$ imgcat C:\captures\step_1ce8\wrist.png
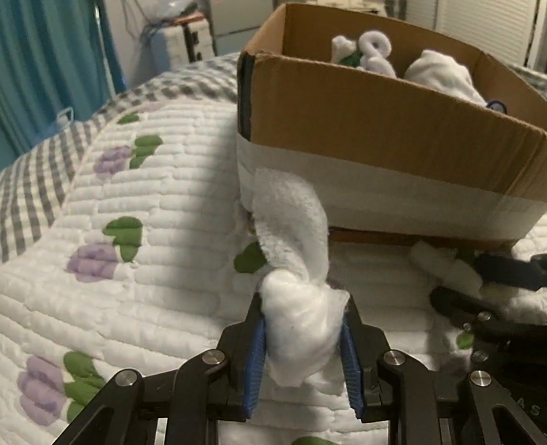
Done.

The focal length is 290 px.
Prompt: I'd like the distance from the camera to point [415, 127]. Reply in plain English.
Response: Seen from the camera, point [415, 127] lies at a depth of 10.7 cm.

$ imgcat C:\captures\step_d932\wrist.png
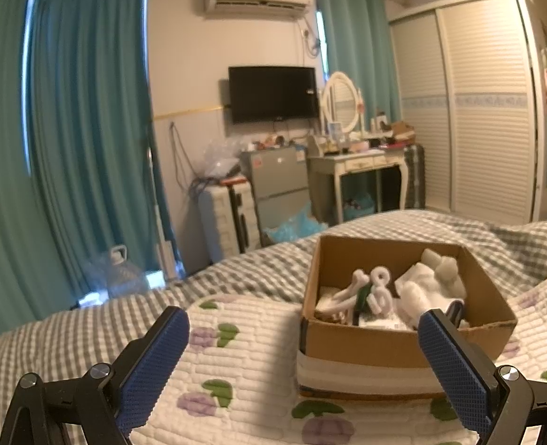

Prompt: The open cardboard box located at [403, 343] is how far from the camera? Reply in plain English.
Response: Measured from the camera, the open cardboard box located at [403, 343] is 21.3 cm away.

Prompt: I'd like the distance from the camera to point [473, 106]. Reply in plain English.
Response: From where the picture was taken, point [473, 106] is about 181.5 cm away.

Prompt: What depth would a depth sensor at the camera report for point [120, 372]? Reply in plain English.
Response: Point [120, 372] has a depth from the camera of 6.4 cm.

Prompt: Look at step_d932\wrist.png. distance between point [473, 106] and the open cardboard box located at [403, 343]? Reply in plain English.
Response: The distance of point [473, 106] from the open cardboard box located at [403, 343] is about 243.7 cm.

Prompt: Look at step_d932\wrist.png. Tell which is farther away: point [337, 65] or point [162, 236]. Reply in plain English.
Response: Between point [337, 65] and point [162, 236], the object deeper in the scene is point [337, 65].

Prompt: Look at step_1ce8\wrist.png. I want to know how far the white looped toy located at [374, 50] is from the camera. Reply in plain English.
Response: The depth of the white looped toy located at [374, 50] is 17.7 cm.

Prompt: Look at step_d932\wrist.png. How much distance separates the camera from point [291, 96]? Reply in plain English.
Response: The depth at point [291, 96] is 210.8 cm.

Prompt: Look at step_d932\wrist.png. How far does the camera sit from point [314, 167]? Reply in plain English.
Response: Point [314, 167] lies at roughly 217.4 cm from the camera.

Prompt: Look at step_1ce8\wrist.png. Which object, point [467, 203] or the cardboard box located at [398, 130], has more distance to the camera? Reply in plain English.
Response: Comparing how far point [467, 203] and the cardboard box located at [398, 130] are from the camera, the farther is point [467, 203].

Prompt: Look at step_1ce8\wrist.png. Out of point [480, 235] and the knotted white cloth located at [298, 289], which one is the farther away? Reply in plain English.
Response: Between point [480, 235] and the knotted white cloth located at [298, 289], the more distant from the lens is point [480, 235].

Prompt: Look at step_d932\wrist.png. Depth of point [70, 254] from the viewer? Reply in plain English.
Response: From the lens, point [70, 254] is about 169.3 cm away.

